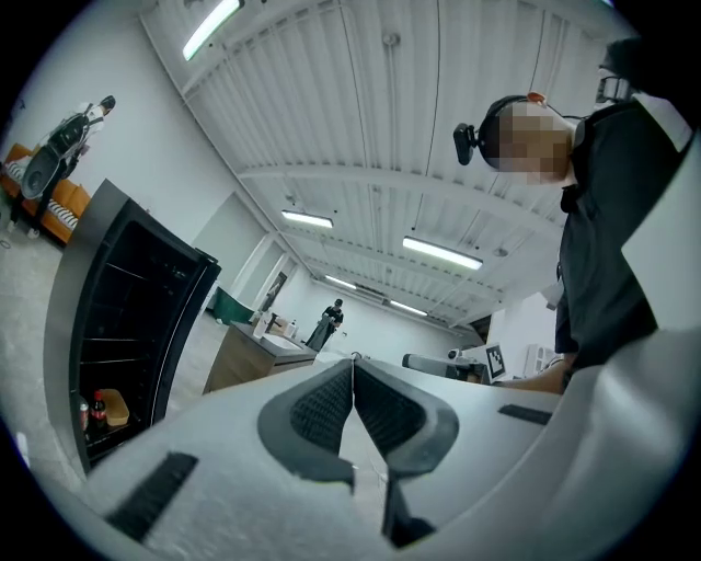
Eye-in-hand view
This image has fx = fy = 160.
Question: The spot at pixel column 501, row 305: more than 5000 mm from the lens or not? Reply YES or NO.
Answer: NO

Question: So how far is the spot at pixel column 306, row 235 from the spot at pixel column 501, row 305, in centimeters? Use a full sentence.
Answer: The direct distance between the spot at pixel column 306, row 235 and the spot at pixel column 501, row 305 works out to 467.3 cm.

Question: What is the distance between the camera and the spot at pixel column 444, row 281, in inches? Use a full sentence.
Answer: The camera sees the spot at pixel column 444, row 281 at a depth of 120.0 in.

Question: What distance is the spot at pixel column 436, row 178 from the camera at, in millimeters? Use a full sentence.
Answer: In camera coordinates, the spot at pixel column 436, row 178 has a depth of 1553 mm.

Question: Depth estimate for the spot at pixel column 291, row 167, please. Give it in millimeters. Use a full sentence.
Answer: The spot at pixel column 291, row 167 has a depth from the camera of 2172 mm.

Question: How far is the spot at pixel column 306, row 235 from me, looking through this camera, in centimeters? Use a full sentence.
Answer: The spot at pixel column 306, row 235 lies at roughly 406.0 cm from the camera.

